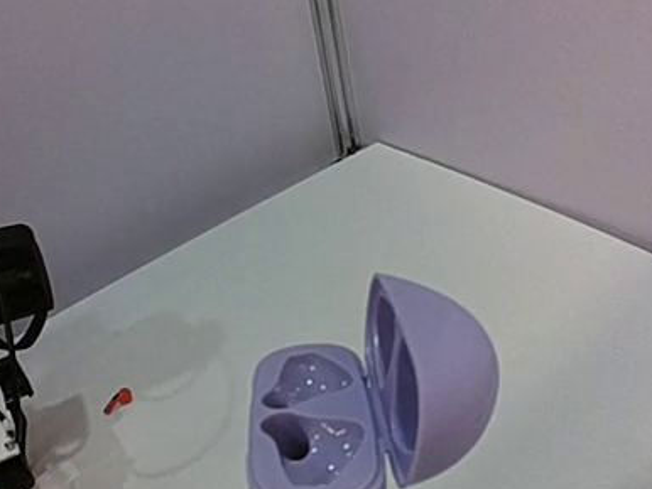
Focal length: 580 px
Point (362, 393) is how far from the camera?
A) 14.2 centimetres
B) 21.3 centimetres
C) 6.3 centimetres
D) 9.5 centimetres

D) 9.5 centimetres

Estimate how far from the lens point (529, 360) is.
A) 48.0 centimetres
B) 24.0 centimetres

A) 48.0 centimetres

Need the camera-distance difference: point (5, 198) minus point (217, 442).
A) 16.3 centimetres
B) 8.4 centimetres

A) 16.3 centimetres

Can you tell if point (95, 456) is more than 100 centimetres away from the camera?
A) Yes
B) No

B) No

